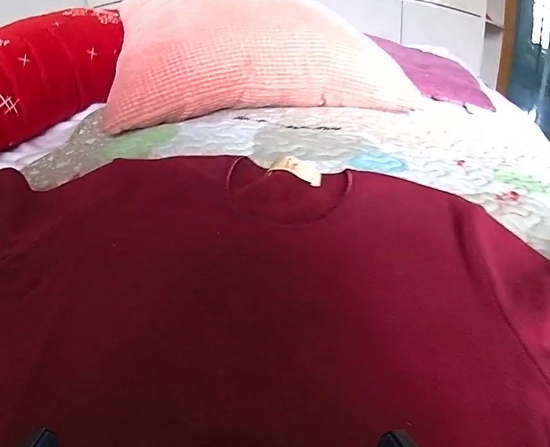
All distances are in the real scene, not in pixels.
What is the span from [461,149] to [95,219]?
0.40m

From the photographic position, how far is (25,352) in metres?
0.16

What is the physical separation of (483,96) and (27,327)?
0.76 meters

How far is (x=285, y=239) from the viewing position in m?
0.24

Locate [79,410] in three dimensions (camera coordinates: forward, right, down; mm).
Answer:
(136, -84, 78)

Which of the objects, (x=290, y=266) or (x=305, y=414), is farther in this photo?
(x=290, y=266)

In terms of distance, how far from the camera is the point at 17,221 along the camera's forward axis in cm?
25.7

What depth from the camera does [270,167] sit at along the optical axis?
1.060ft

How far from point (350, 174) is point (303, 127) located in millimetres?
127

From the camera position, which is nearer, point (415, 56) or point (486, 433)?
point (486, 433)

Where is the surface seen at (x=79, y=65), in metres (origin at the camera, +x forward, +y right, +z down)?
(0.512, -0.284, -0.268)

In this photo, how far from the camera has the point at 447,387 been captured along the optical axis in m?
0.15

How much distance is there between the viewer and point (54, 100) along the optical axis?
0.49 metres

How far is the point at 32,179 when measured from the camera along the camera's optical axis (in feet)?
1.18

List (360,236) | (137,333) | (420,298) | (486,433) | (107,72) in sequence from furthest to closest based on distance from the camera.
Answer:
(107,72), (360,236), (420,298), (137,333), (486,433)

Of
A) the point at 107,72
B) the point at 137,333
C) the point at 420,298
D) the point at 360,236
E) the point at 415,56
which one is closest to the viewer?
the point at 137,333

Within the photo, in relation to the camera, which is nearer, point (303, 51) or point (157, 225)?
point (157, 225)

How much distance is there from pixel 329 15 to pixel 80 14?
44.1 centimetres

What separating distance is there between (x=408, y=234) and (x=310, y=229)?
6.7cm

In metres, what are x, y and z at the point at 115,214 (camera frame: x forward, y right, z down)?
(0.268, -0.116, -0.010)

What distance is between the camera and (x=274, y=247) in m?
0.24

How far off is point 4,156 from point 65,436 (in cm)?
48.1

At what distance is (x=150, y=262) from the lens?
0.22 m
